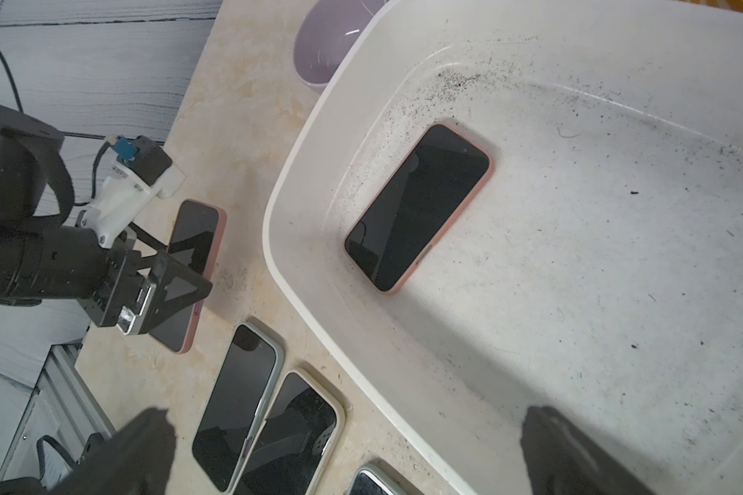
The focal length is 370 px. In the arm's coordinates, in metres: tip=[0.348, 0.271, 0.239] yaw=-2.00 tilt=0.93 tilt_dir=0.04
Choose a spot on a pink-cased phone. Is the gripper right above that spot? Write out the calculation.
Pink-cased phone: pixel (449, 126)
Spot straight below the gripper: (507, 363)
Offset right in the picture ≈ -0.024 m
Offset up in the picture ≈ 0.186 m
Picture right, in the arm's axes = (cos(yaw), sin(yaw)) = (cos(-2.00), sin(-2.00)) = (-0.416, -0.909)
Picture up, in the arm's axes = (-sin(yaw), cos(yaw)) = (0.909, -0.416)
Move = offset right × picture right + offset up × picture up = -0.024 × (-0.416, -0.909) + 0.186 × (0.909, -0.416) = (0.179, -0.056) m
New position = tip + move = (0.348, 0.271) + (0.179, -0.056) = (0.527, 0.215) m
Distance to move = √(0.179² + (-0.056)²) = 0.188 m
Lined up (within 0.02 m)? 0.188 ≥ 0.02, so no
